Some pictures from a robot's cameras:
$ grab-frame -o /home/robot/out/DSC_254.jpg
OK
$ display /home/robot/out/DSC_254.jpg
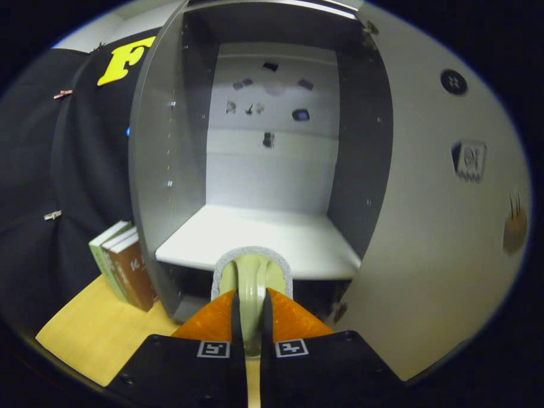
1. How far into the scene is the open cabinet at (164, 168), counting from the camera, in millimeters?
289mm
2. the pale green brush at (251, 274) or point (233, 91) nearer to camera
The pale green brush at (251, 274)
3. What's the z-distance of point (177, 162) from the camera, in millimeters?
332mm
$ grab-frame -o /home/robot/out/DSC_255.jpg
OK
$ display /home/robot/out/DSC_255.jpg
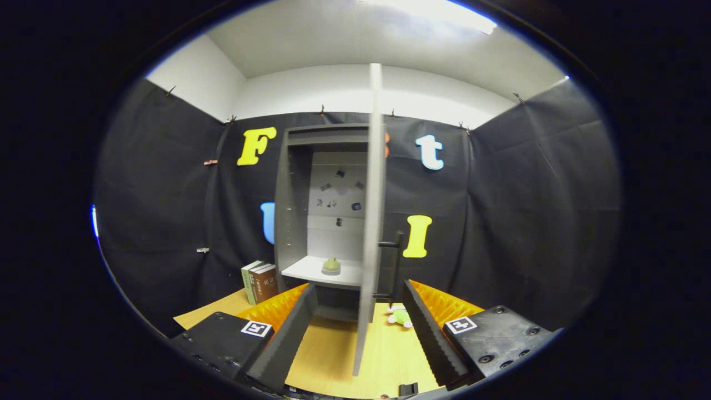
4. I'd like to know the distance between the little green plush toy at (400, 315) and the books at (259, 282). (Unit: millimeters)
654mm
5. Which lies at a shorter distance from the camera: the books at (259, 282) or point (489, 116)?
The books at (259, 282)
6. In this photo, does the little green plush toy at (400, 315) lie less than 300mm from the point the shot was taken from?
No
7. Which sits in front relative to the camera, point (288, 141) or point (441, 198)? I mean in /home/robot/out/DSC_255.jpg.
Point (288, 141)
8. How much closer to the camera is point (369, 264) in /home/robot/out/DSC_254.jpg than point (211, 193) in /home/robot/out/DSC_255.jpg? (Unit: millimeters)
733mm
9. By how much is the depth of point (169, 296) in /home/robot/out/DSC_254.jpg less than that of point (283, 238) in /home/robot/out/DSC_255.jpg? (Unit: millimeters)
332mm
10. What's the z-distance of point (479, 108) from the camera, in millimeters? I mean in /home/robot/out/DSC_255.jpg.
1092mm
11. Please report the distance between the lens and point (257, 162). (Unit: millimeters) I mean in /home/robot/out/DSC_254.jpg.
491mm
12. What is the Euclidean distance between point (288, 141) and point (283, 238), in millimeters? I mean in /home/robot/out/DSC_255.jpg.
435mm
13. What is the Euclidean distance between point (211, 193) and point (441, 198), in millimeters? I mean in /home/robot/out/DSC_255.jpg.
1573mm
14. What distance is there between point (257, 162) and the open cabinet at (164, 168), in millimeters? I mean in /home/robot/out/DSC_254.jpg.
254mm
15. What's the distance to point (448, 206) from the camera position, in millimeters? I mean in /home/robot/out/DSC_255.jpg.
1074mm
